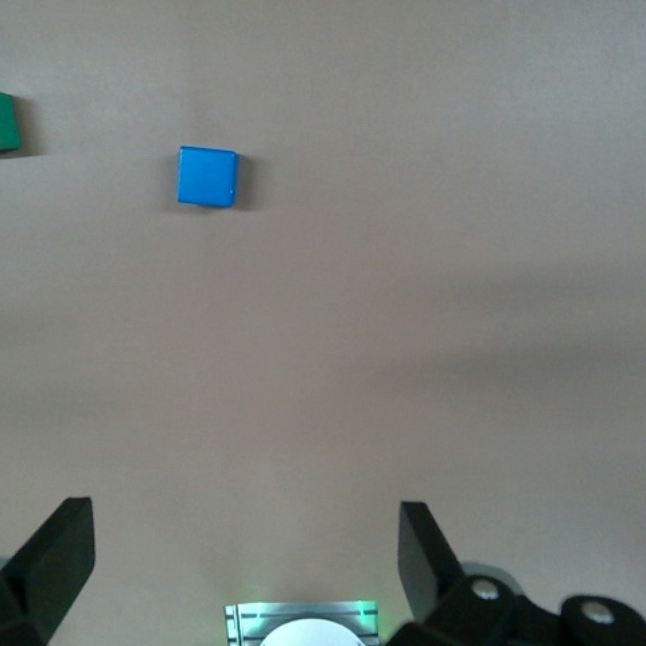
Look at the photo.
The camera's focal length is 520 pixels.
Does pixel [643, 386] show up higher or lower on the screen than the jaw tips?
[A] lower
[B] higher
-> [B]
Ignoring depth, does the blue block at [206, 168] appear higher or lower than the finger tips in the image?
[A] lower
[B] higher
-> [B]
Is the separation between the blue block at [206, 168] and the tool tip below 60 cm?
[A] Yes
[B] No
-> [A]
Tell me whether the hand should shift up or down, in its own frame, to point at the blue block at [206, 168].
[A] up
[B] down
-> [A]
